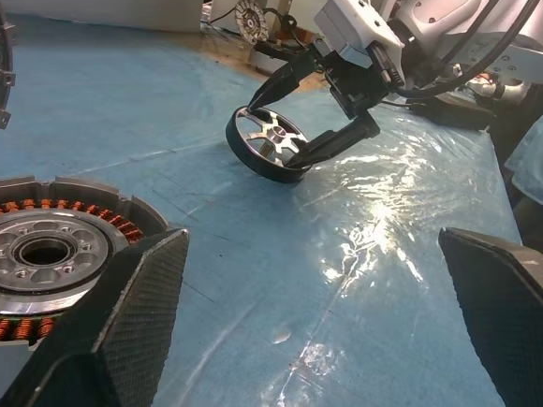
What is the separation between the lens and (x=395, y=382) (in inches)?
6.66

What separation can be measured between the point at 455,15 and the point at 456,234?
0.239 metres

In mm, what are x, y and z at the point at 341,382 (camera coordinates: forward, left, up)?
(162, -31, -79)

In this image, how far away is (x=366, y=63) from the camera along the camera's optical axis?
0.249 meters

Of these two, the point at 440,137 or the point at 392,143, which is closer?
the point at 392,143

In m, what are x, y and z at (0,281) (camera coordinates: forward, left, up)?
(0.117, 0.087, -0.025)

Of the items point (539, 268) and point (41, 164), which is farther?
point (41, 164)

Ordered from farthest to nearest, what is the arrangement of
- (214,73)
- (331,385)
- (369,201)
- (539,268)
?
(214,73)
(369,201)
(331,385)
(539,268)

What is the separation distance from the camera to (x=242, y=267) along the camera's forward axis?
21.0cm

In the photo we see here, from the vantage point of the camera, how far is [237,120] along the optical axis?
0.320 meters

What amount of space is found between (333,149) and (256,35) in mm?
496

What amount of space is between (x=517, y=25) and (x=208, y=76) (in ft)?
1.347

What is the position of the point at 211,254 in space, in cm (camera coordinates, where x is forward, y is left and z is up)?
(21.2, 3.4, -2.9)

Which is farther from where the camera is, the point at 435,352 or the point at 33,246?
the point at 435,352

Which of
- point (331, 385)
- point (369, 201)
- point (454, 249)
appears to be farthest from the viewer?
point (369, 201)

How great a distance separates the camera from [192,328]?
0.542 feet

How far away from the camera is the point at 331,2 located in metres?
0.234

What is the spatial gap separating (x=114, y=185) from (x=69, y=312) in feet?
0.615

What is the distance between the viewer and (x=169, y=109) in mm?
387

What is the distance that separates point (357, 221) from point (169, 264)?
0.224 metres

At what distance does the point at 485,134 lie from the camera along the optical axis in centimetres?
81.0

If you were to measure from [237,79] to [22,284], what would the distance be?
1.719 feet

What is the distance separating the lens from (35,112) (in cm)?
29.3
